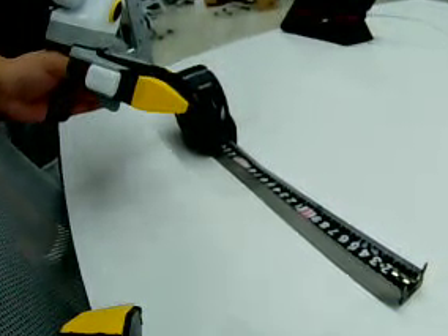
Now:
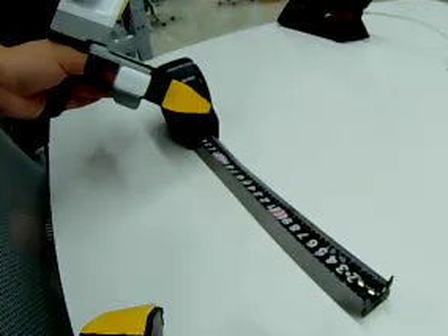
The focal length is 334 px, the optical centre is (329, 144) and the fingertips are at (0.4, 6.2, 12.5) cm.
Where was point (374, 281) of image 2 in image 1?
[409, 270]
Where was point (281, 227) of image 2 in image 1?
[311, 225]
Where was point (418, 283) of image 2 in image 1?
out of view
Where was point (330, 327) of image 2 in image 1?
[358, 320]
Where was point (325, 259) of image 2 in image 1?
[358, 253]
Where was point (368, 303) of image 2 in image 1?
[405, 291]
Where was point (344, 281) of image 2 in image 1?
[379, 272]
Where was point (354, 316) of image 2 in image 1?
[390, 305]
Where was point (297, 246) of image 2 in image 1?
[328, 242]
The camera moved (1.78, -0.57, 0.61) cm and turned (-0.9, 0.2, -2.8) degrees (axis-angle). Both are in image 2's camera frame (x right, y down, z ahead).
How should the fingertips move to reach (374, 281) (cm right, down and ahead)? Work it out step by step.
Same point in image 1: (409, 270)
Lens distortion: too large to triangulate
Depth by eye ~ 19.4 cm
Right of the camera ~ 2.8 cm
Down from the camera ~ 8.5 cm
From the fingertips = (right, down, depth) - fingertips = (2.8, 8.5, 19.4) - (0.4, 6.2, 12.5) = (2.4, 2.3, 6.9) cm
Between the fingers? no
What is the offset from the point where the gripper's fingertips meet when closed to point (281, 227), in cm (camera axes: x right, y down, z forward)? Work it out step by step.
Same point in image 1: (311, 225)
Lens distortion: small
With the camera's turn undone = (311, 225) rotated by (0.9, -0.2, 2.8) degrees = (306, 218)
Parallax in x = 306 - 281 = 25 px
Pixels from centre = 306 - 329 = -23 px
Depth = (focal length * move right - pixels from centre * move ahead) / parallax = (334 * 1.78 - (-23) * 0.61) / 25 = (594.52 - (-14.03)) / 25 = 608.55 / 25 = 24.3 cm
Right of the camera ~ -3.6 cm
Down from the camera ~ 6.2 cm
From the fingertips = (right, down, depth) - fingertips = (-3.6, 6.2, 24.3) - (0.4, 6.2, 12.5) = (-4.0, 0.0, 11.8) cm
Between the fingers? no
